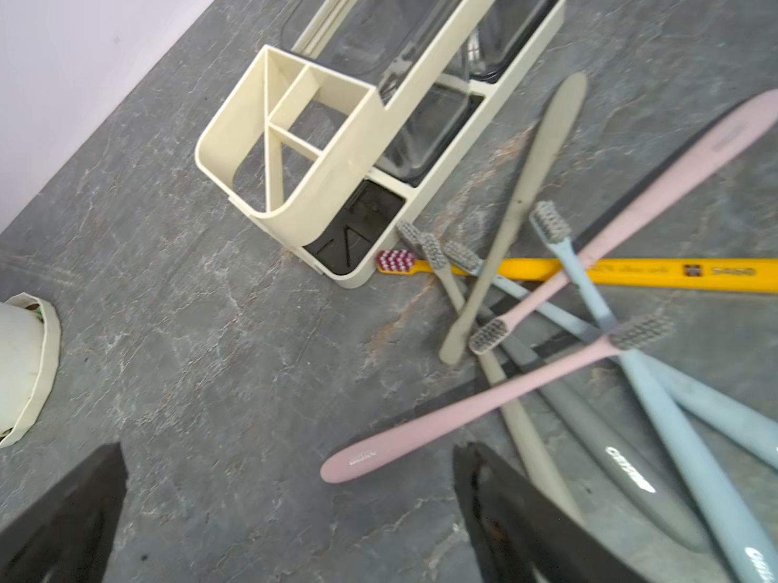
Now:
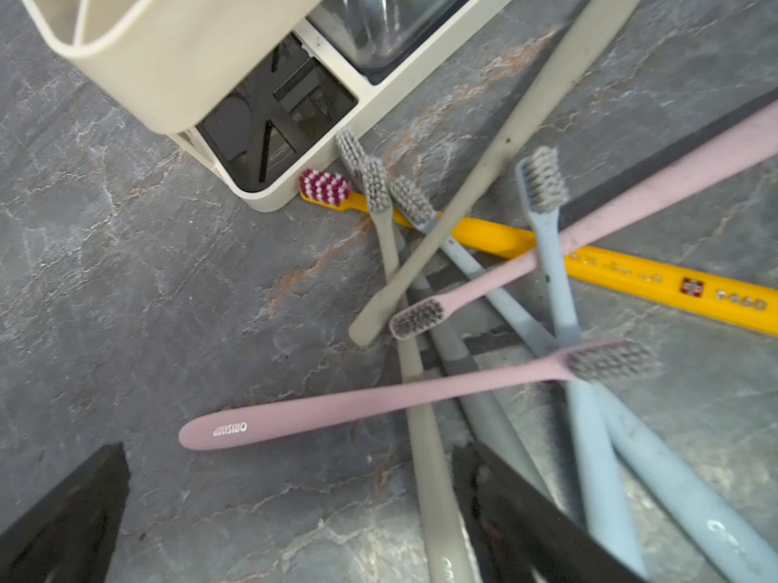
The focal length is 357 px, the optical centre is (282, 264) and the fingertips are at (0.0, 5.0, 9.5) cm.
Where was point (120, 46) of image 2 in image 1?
[290, 209]
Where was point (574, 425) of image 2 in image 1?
[639, 394]
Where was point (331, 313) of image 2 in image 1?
[422, 351]
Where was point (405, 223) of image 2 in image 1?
[462, 272]
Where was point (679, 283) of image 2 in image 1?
[682, 269]
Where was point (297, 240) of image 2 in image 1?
[382, 302]
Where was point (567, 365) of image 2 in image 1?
[611, 343]
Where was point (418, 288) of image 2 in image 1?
[484, 315]
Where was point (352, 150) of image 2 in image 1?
[410, 232]
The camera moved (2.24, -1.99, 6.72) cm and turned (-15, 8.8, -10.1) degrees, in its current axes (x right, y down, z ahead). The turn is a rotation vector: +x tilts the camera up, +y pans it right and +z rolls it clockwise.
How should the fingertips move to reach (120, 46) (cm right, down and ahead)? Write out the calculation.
In image 1: (290, 209)
Lens distortion: small
Without the rotation = (290, 209) rotated by (15, -8.8, 10.1) degrees = (252, 104)
Disparity in x = 252 − 120 = 132 px
Pixels from centre = 252 − 282 = -30 px
Depth = (focal length × move right − pixels from centre × move ahead) / disparity = (357 × 2.24 − (-30) × 6.72) / 132 = (799.68 − (-201.6)) / 132 = 1001.28 / 132 = 7.6 cm
Right of the camera ≈ -3.5 cm
Down from the camera ≈ -4.3 cm
From the fingertips = (right, down, depth) − fingertips = (-3.5, -4.3, 7.6) − (0.0, 5.0, 9.5) = (-3.5, -9.3, -1.9) cm
Between the fingers? no
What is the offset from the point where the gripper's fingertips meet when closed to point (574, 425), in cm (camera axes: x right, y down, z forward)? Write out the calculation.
In image 1: (639, 394)
Lens distortion: small
Without the rotation = (639, 394) rotated by (15, -8.8, 10.1) degrees = (510, 331)
Disparity in y = 331 − 425 = -94 px
Pixels from centre = 331 − 264 = 67 px
Depth = (focal length × move down − pixels from centre × move ahead) / disparity = (357 × (-1.99) − 67 × 6.72) / (-94) = (-710.43 − 450.24) / (-94) = -1160.67 / (-94) = 12.3 cm
Right of the camera ≈ 10.1 cm
Down from the camera ≈ 5.2 cm
From the fingertips = (right, down, depth) − fingertips = (10.1, 5.2, 12.3) − (0.0, 5.0, 9.5) = (10.1, 0.2, 2.8) cm
Between the fingers? no
